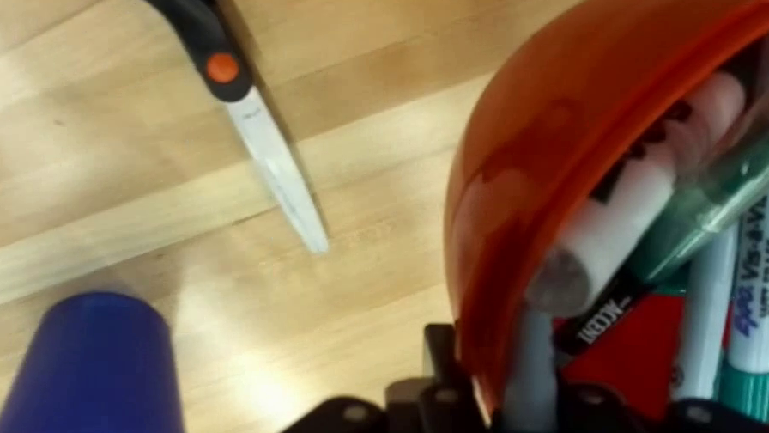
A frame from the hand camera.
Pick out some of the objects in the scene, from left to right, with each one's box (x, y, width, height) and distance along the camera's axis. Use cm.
1. white object: [225, 87, 104, 166], 25.9 cm
2. white marker: [526, 72, 219, 244], 11.3 cm
3. white object: [526, 143, 149, 173], 11.3 cm
4. white object: [670, 226, 67, 175], 14.2 cm

